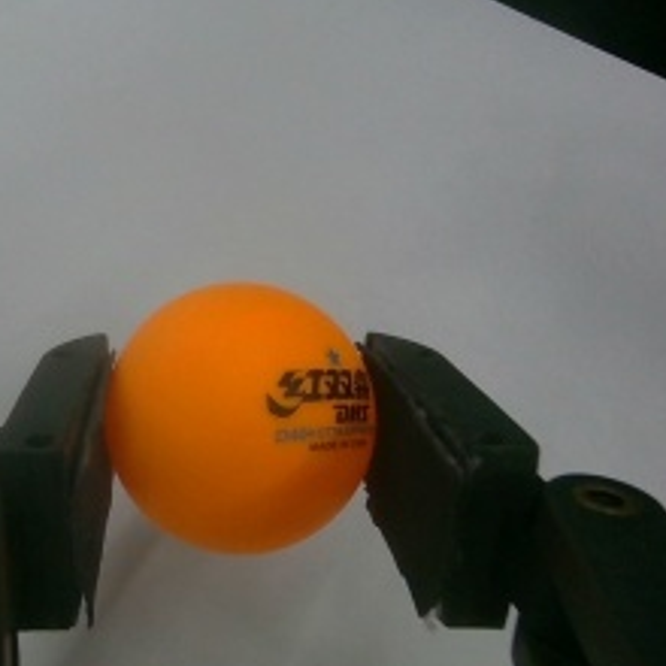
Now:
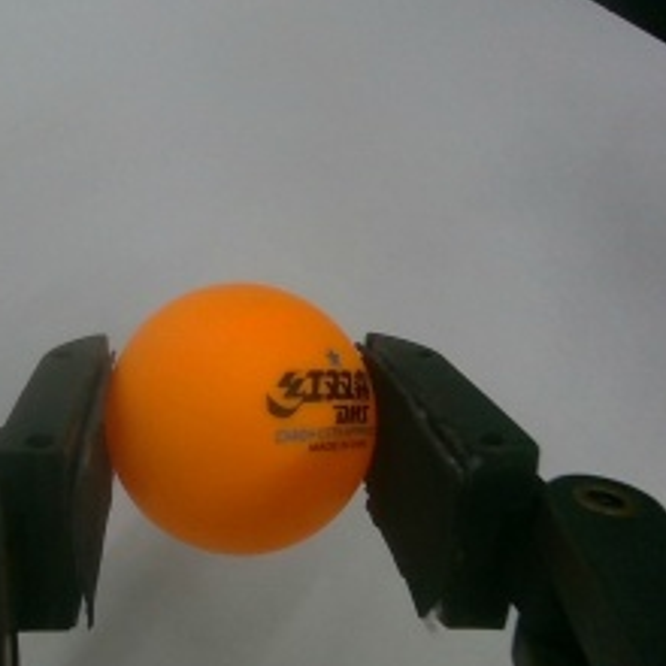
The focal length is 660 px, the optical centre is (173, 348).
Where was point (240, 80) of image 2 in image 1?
[106, 145]
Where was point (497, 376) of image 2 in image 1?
hidden
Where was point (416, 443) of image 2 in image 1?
on the gripper
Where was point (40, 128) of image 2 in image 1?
out of view
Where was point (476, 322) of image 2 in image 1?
hidden
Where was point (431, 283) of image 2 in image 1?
hidden
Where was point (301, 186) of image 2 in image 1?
[183, 273]
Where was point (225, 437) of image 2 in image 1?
moved
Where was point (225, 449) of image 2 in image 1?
moved
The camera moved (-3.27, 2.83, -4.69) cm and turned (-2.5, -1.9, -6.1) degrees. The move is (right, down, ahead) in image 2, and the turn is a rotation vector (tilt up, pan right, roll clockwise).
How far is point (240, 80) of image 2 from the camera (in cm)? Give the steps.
Same point in image 1: (106, 145)
Lens distortion: small
With the camera's turn undone = (106, 145) rotated by (2.5, 1.9, 6.1) degrees = (151, 109)
Parallax in x = 151 - 240 = -89 px
Pixels from centre = 151 - 173 = -22 px
Depth = (focal length · move right - pixels from centre · move ahead) / parallax = (660 · (-3.27) - (-22) · (-4.69)) / (-89) = (-2158.2 - 103.18) / (-89) = -2261.38 / (-89) = 25.4 cm
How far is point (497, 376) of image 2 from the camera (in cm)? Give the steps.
Same point in image 1: hidden, so can't triangulate
Estimated depth ≈ 20.0 cm
